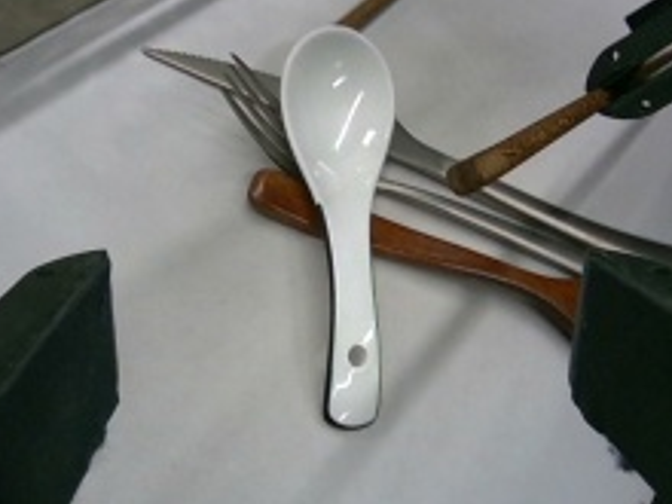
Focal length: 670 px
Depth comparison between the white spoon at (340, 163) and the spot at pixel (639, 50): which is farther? In this photo, of the white spoon at (340, 163) and the spot at pixel (639, 50), the more distant one is the white spoon at (340, 163).
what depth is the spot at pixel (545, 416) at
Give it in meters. The image puts the spot at pixel (545, 416) at a depth of 0.223 m.
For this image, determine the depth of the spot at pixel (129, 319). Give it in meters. The distance from the camera to the spot at pixel (129, 319) comes out to 0.188 m.
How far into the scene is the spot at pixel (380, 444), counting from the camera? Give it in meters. The camera is separated from the spot at pixel (380, 444) by 0.198 m.
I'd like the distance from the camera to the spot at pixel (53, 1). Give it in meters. The camera sees the spot at pixel (53, 1) at a depth of 0.211 m.
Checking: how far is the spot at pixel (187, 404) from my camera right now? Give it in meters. The spot at pixel (187, 404) lies at roughly 0.183 m from the camera.
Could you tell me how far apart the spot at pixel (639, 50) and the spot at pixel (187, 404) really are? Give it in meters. The spot at pixel (639, 50) and the spot at pixel (187, 404) are 0.158 m apart.
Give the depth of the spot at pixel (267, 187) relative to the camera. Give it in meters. The camera sees the spot at pixel (267, 187) at a depth of 0.215 m.
